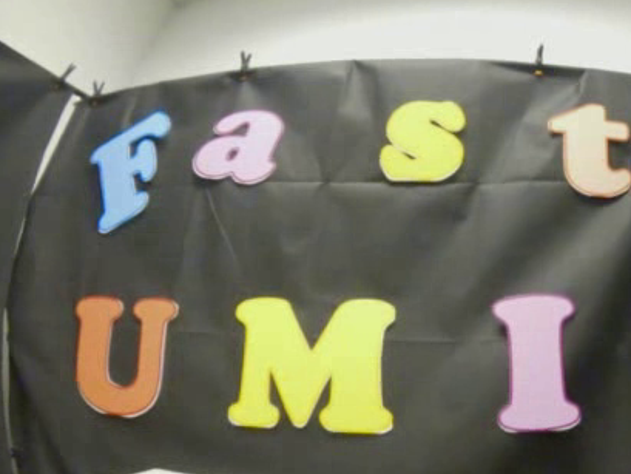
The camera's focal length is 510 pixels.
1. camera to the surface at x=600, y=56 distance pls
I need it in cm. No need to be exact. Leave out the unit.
118
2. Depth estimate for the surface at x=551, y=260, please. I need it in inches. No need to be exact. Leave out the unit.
38
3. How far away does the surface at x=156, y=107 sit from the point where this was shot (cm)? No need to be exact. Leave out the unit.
144
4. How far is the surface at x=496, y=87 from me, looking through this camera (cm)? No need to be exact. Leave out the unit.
117
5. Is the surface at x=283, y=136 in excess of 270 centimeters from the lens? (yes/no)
no
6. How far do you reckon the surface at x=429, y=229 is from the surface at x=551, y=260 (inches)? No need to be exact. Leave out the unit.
11
